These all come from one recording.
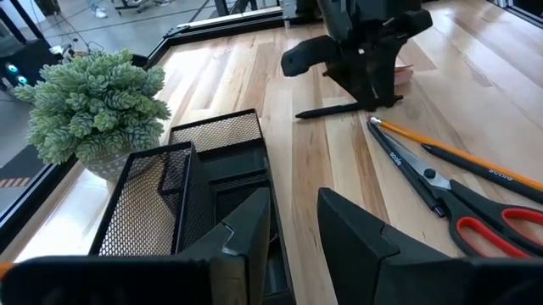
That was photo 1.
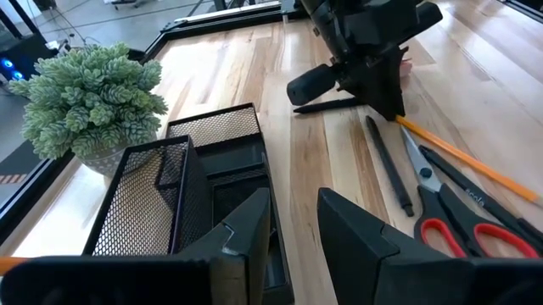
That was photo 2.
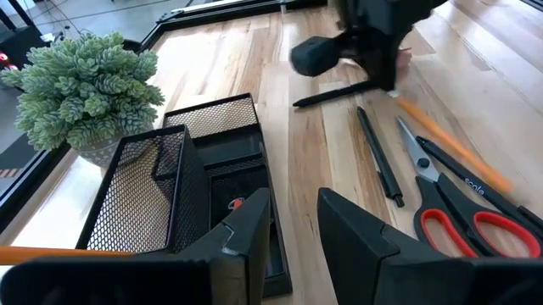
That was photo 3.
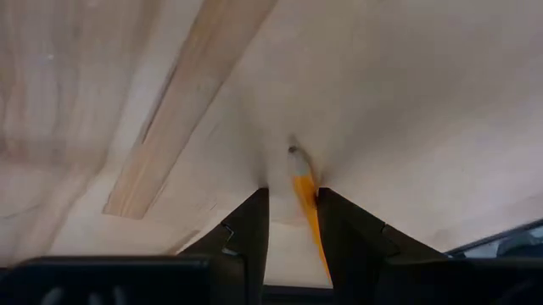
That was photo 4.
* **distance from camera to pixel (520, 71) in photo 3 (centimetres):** 33.7
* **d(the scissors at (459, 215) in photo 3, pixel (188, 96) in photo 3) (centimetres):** 38.9
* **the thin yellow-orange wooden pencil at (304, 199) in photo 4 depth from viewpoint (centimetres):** 11.8
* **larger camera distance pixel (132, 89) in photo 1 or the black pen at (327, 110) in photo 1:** black pen at (327, 110) in photo 1
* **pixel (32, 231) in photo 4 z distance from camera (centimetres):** 11.8
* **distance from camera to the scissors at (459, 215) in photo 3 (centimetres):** 21.6
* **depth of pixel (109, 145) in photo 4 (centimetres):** 8.2
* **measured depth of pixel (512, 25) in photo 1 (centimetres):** 46.4
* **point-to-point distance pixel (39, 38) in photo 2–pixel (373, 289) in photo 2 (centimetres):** 399.2
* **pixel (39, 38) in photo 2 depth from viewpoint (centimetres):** 289.4
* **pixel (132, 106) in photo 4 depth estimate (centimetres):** 7.1
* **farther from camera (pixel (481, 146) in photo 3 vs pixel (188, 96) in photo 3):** pixel (188, 96) in photo 3
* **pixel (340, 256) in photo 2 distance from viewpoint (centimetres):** 8.0
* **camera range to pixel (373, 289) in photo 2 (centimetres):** 6.2
